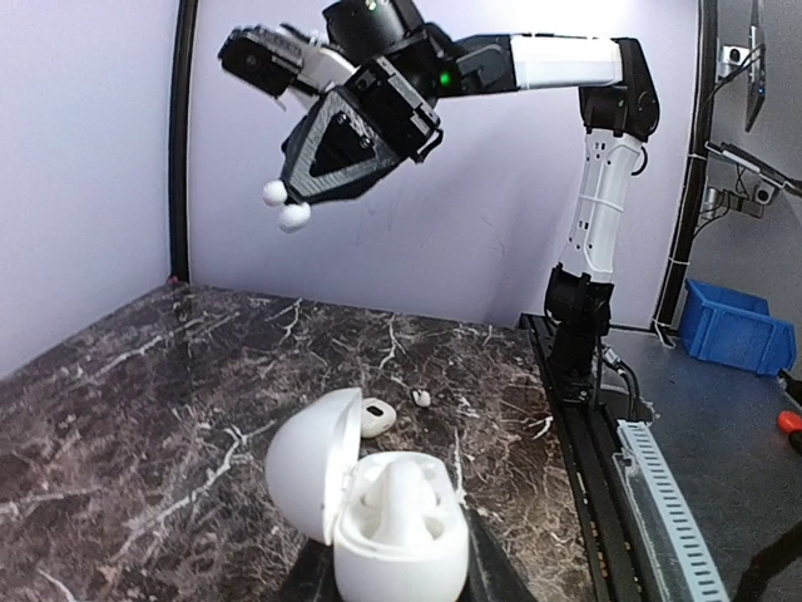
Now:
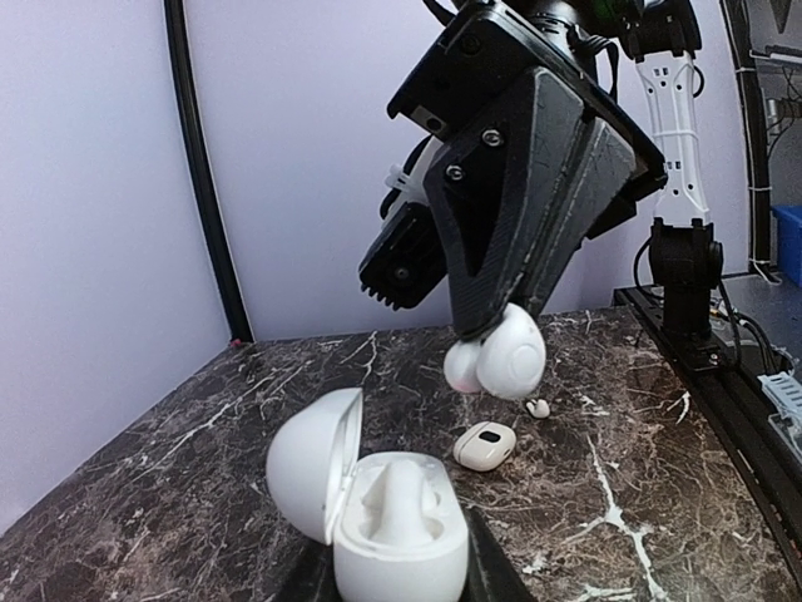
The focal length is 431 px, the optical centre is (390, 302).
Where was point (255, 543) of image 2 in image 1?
[169, 458]
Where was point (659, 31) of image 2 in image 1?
[611, 111]
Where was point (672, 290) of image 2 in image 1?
[563, 328]
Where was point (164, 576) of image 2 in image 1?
[91, 474]
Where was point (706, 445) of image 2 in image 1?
[551, 462]
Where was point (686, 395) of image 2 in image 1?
[549, 418]
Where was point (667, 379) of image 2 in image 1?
[538, 401]
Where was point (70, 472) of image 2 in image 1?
[8, 372]
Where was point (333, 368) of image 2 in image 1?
[258, 323]
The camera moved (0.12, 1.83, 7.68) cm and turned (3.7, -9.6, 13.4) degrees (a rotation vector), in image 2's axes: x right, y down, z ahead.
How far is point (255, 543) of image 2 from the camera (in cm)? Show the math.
Match in image 1: (169, 458)
Lens distortion: too large to triangulate
Depth: about 29.4 cm
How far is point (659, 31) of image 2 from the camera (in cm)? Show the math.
Match in image 1: (611, 111)
Lens distortion: too large to triangulate
Depth: about 33.1 cm
